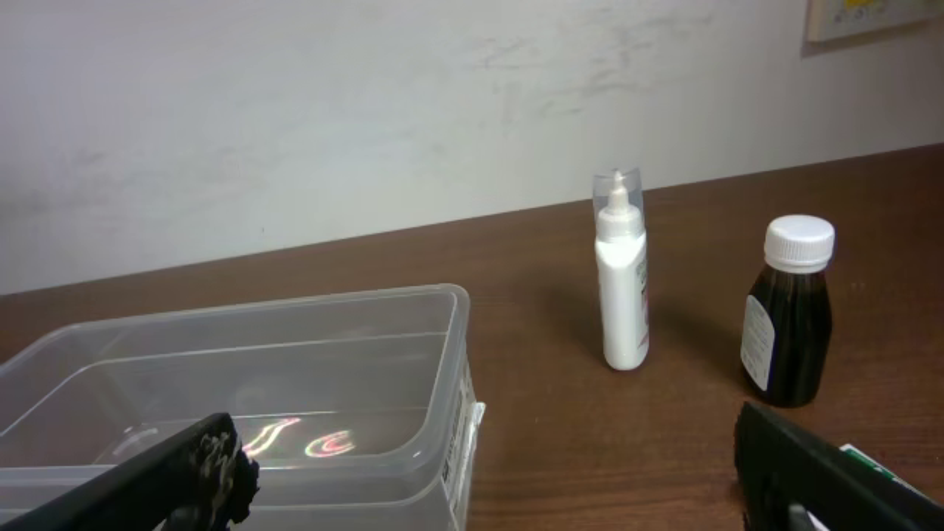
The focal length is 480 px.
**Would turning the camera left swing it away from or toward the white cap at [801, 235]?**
Away from

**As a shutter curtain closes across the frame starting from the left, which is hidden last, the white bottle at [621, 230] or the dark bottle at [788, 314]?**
The dark bottle

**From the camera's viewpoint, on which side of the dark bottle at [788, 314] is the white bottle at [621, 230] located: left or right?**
Left

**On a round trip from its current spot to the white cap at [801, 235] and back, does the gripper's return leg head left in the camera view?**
Yes

